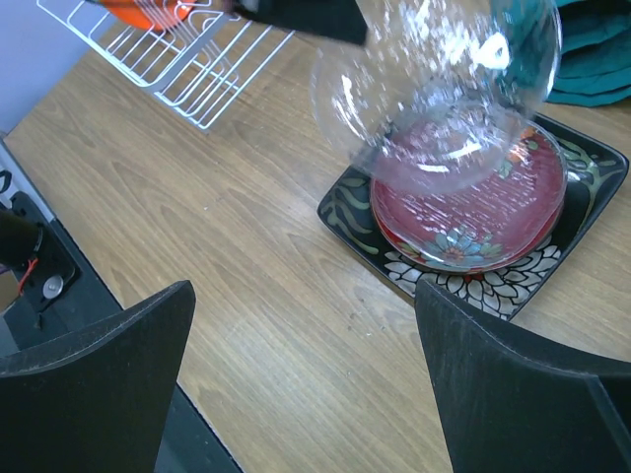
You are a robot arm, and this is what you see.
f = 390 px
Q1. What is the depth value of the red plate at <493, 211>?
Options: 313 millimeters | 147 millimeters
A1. 313 millimeters

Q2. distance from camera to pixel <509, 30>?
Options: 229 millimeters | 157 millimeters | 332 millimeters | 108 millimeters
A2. 229 millimeters

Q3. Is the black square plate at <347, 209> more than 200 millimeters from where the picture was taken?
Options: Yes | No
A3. Yes

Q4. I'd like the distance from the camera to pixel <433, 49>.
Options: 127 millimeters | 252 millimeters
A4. 252 millimeters

